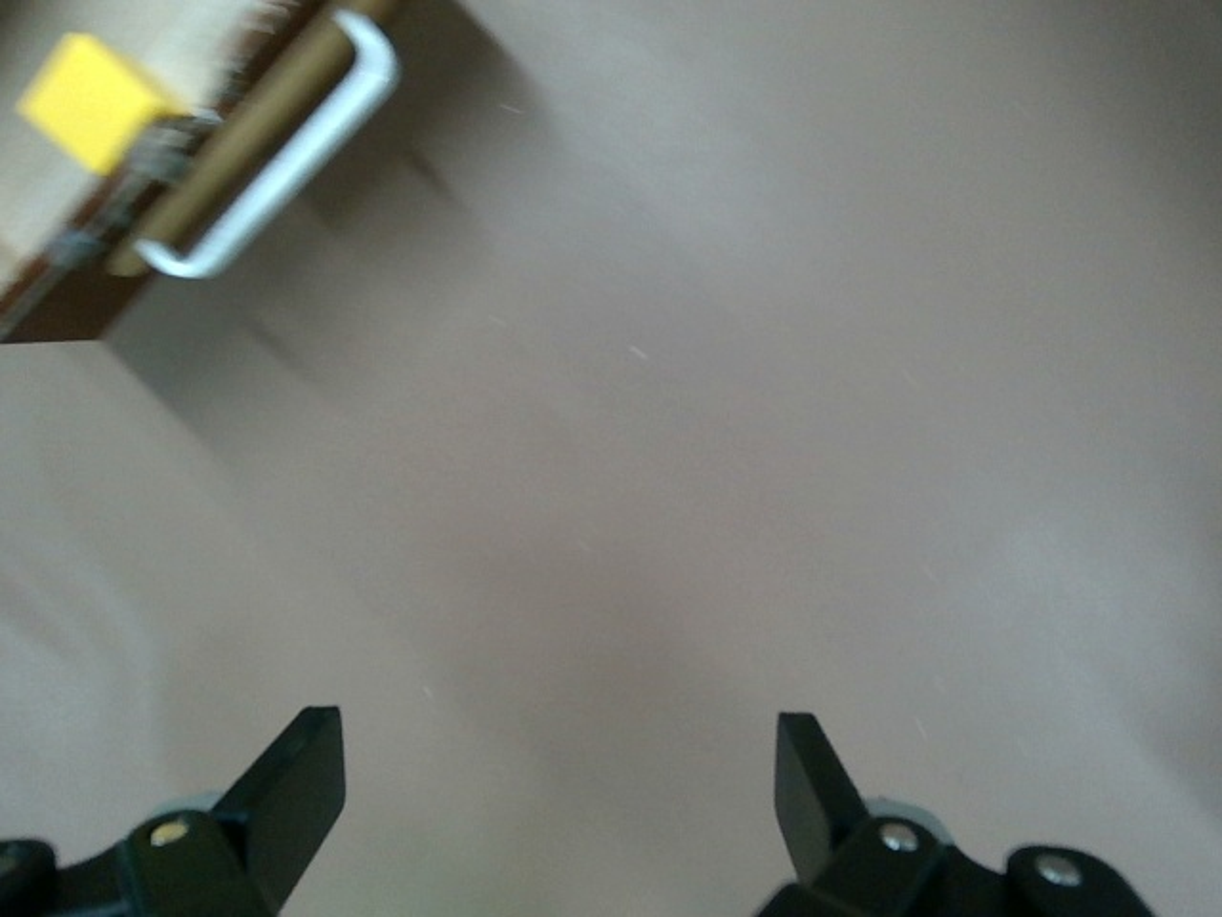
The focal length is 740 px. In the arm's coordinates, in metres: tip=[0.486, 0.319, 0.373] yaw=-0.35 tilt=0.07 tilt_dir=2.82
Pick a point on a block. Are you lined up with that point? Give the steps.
Block: at (84, 96)
Going straight down, the gripper lands at: (631, 482)
Offset right in the picture ≈ -0.260 m
Offset up in the picture ≈ 0.217 m
Picture right, in the arm's axes = (cos(yaw), sin(yaw)) = (cos(-0.35), sin(-0.35)) = (0.939, -0.343)
Picture up, in the arm's axes = (-sin(yaw), cos(yaw)) = (0.343, 0.939)
Move = offset right × picture right + offset up × picture up = -0.260 × (0.939, -0.343) + 0.217 × (0.343, 0.939) = (-0.170, 0.293) m
Target = tip + move = (0.486, 0.319) + (-0.170, 0.293) = (0.316, 0.612) m
Length of the move = √((-0.170)² + 0.293²) = 0.339 m
Lined up (within 0.02 m)? 0.339 ≥ 0.02, so no
